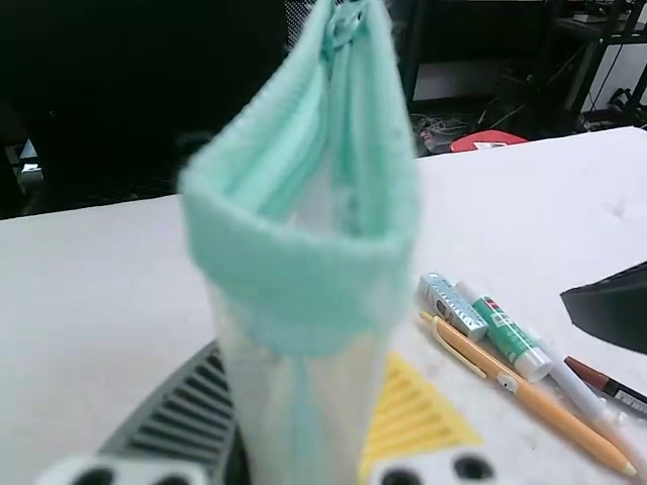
**Question:** If the wrist turned the camera away from the eraser, would it be turning right or left?
**Answer:** Left

**Question:** Does a rightward nudge carry the eraser away from the centre or toward the centre of the image?
**Answer:** Away from the centre

